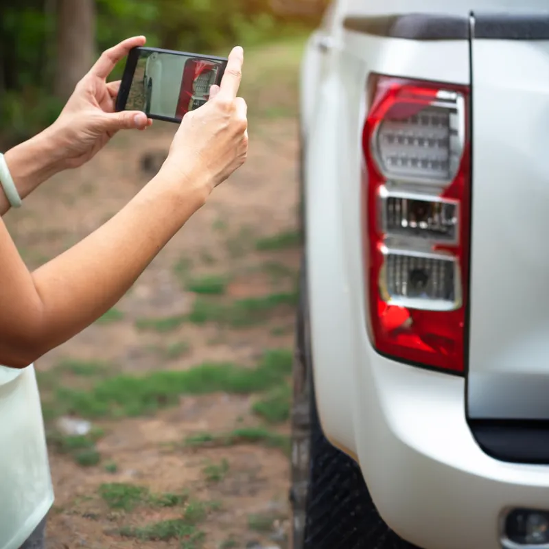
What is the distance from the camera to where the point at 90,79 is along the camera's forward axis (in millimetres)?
2096

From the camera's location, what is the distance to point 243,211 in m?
7.43

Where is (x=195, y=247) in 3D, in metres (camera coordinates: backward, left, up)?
(-6.36, 0.59, 0.20)

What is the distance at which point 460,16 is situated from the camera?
5.41 feet

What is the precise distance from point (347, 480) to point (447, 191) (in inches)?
35.1

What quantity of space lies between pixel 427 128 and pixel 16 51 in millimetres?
11590

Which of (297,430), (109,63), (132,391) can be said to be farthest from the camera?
(132,391)

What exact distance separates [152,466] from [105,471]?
18cm

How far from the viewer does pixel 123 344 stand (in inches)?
183

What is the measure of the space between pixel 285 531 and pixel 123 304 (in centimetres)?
268

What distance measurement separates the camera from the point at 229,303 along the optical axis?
519cm

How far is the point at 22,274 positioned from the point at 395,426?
0.77 m

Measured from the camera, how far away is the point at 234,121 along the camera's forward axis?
166cm

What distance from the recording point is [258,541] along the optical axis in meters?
2.76

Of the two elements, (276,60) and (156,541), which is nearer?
(156,541)

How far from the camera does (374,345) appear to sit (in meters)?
1.74

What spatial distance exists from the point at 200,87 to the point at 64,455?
199 cm

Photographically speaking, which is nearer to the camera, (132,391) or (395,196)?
(395,196)

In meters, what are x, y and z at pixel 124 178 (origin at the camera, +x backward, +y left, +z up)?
(-8.70, 1.55, 0.99)

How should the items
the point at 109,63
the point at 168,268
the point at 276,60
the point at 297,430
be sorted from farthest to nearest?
the point at 276,60 → the point at 168,268 → the point at 297,430 → the point at 109,63

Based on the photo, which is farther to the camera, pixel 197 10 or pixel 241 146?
pixel 197 10

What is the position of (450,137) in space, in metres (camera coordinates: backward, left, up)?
(-1.64, -0.34, 0.27)

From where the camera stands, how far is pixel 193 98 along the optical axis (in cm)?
191
